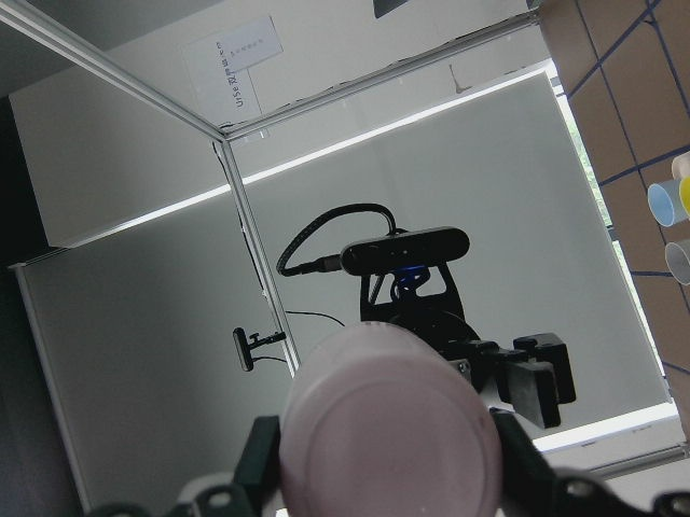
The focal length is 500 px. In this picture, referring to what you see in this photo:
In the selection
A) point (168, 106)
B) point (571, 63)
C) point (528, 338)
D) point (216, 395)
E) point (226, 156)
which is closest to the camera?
point (528, 338)

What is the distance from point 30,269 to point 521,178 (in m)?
2.620

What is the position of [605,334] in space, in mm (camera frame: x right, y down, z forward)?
(1145, 337, 2223)

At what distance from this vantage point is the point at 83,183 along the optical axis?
2701mm

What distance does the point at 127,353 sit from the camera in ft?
8.704

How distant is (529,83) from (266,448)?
246.8 centimetres

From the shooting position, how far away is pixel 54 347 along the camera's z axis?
2.732 m

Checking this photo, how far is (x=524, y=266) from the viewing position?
7.503ft

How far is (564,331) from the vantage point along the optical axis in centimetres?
225.5

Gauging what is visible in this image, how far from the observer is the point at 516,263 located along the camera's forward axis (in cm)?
229.2

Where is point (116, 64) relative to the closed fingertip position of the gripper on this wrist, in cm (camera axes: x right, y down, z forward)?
(-43.2, -41.3, 75.2)

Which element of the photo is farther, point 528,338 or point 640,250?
point 640,250

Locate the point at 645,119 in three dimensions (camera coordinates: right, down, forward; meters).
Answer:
(0.574, -0.269, 0.962)

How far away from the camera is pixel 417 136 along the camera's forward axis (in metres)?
2.381

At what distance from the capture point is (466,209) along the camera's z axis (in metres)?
2.337

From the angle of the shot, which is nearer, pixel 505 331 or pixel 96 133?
pixel 505 331

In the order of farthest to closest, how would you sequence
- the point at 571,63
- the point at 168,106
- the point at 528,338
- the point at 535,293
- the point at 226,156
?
the point at 535,293 > the point at 226,156 > the point at 571,63 > the point at 168,106 > the point at 528,338

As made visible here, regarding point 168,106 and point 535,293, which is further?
point 535,293

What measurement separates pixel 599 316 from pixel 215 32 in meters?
2.328

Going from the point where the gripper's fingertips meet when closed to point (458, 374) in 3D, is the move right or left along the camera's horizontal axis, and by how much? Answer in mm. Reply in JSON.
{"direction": "right", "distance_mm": 19}

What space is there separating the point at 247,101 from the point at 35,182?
50.53 inches

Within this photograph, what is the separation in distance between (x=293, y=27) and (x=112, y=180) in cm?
124.1

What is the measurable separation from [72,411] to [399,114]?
2327 millimetres

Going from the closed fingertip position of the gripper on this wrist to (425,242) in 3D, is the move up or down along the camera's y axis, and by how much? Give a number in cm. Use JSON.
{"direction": "up", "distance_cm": 6.8}

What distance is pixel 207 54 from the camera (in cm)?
259.5

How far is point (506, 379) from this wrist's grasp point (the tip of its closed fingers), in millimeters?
97

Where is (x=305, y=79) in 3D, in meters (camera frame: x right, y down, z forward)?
(-0.208, -0.897, 2.505)
